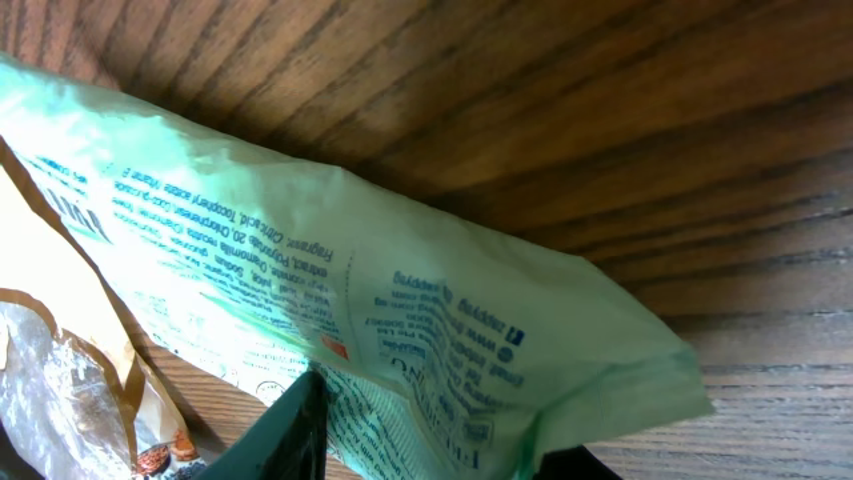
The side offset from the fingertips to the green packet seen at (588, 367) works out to 2.6 cm right.
